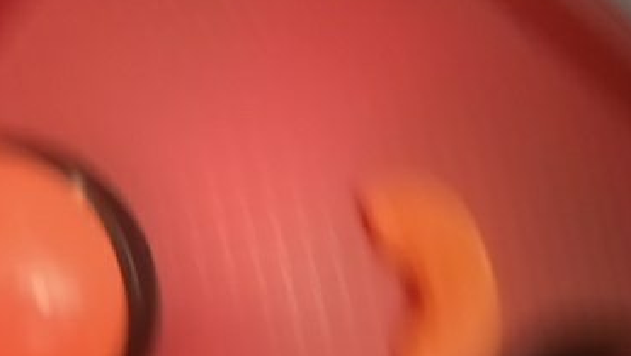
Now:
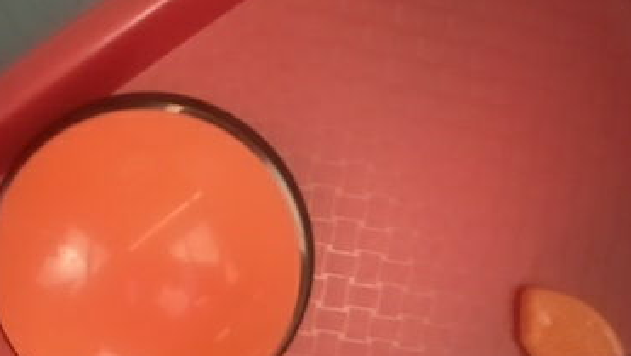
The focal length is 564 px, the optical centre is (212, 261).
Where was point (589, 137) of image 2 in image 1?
[353, 82]
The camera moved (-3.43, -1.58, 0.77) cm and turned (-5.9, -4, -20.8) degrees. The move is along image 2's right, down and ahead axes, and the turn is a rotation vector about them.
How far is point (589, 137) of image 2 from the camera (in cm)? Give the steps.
In image 1: (353, 82)
Lens distortion: too large to triangulate
Depth ≈ 16.0 cm
